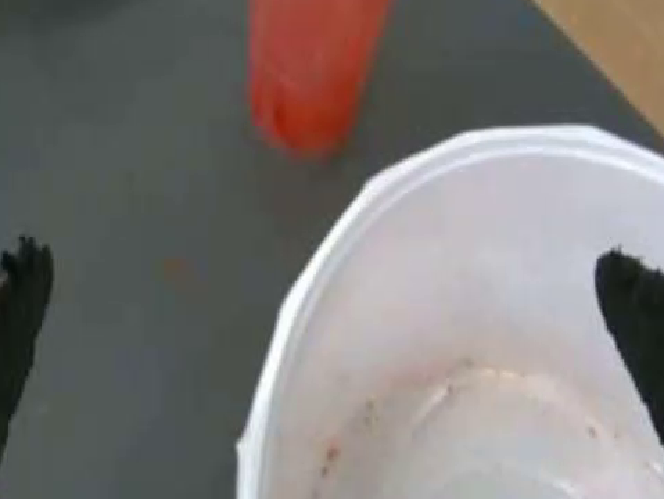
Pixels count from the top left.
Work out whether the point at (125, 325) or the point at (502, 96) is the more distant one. The point at (502, 96).
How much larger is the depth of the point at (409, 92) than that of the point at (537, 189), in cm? 14.2 cm.
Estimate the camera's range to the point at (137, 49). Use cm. 36.6 cm.
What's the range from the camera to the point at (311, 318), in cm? 19.9 cm.
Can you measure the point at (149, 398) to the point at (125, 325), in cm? 2.9 cm.
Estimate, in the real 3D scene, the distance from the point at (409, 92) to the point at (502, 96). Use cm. 5.7 cm.
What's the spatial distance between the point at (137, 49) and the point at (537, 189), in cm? 22.5 cm.
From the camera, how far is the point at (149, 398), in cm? 28.1 cm.
